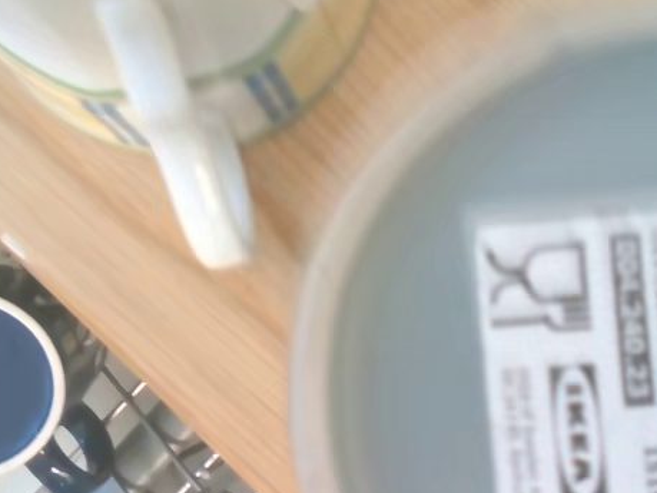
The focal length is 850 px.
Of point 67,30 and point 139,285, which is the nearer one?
point 67,30

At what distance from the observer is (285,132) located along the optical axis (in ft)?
0.567

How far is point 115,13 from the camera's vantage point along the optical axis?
12.4 cm

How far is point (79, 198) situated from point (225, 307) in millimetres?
37

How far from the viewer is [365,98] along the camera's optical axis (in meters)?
0.172

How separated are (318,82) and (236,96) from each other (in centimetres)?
2.1

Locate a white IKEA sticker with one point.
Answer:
(634, 380)

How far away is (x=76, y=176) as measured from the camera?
0.574 ft

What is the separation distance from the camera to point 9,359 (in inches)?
14.73

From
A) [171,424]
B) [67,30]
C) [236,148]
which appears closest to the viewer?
[67,30]

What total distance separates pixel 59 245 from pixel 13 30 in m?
0.052

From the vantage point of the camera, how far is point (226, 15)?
0.439 feet

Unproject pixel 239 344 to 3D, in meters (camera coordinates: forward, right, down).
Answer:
(0.170, -0.018, 0.020)

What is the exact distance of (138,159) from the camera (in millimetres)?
174

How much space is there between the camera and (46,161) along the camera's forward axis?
0.176m

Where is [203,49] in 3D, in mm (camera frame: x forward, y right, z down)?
(136, -19, -31)

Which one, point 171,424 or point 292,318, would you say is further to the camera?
point 171,424
